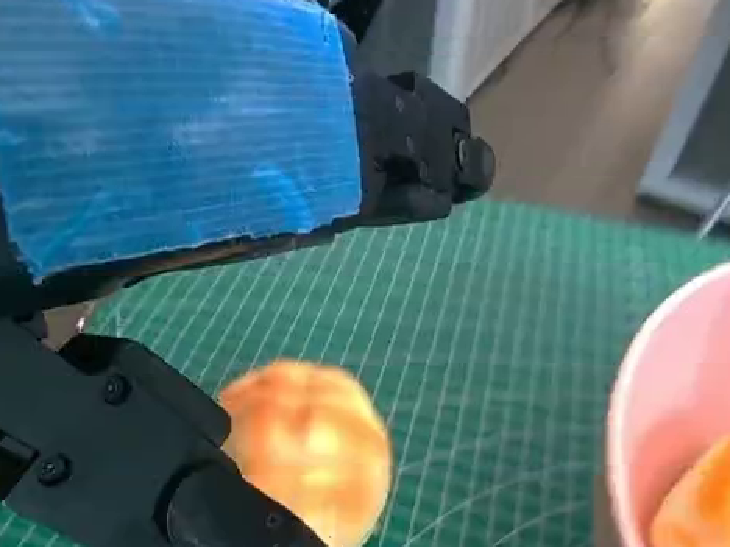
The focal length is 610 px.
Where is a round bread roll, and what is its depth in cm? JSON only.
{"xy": [309, 441], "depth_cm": 20.4}
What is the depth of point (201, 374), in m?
0.284
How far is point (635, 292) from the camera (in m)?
0.329
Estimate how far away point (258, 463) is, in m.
0.199
